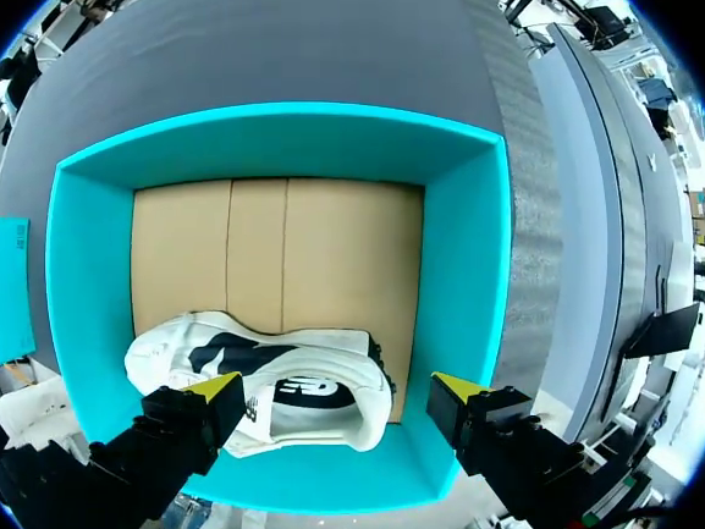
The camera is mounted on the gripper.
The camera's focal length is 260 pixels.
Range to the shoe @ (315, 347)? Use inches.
8.5 inches
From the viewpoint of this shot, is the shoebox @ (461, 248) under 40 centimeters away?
yes
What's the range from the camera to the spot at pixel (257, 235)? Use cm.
25.5 centimeters
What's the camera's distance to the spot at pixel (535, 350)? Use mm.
311 millimeters
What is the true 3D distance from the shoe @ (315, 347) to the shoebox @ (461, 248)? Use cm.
14.8 centimeters
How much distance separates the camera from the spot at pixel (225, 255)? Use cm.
25.0 centimeters
